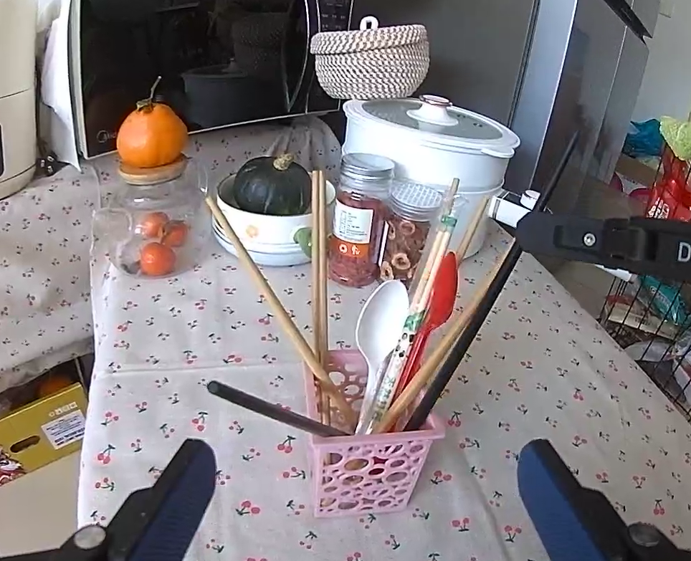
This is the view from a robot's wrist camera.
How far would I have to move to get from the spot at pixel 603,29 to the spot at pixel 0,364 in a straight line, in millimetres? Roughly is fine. 1198
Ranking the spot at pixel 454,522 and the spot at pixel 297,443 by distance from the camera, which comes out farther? spot at pixel 297,443
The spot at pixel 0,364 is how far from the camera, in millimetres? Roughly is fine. 473
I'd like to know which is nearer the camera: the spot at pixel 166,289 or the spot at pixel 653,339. spot at pixel 166,289
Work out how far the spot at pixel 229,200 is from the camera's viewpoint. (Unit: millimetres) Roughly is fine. 525
